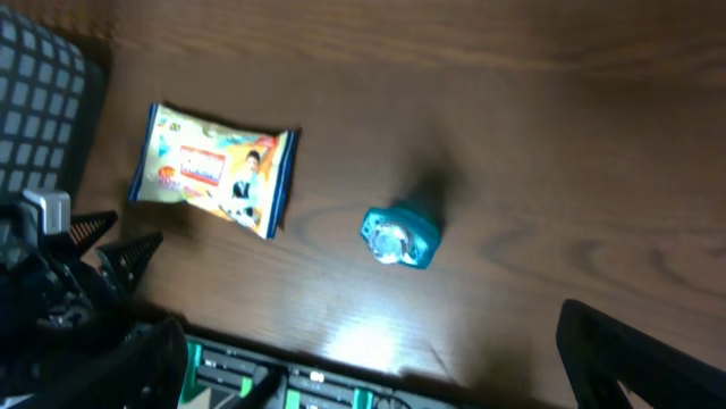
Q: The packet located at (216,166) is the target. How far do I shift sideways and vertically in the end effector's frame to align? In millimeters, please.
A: Left by 181 millimeters and down by 77 millimeters.
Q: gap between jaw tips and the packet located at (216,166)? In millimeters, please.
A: 410 millimeters.
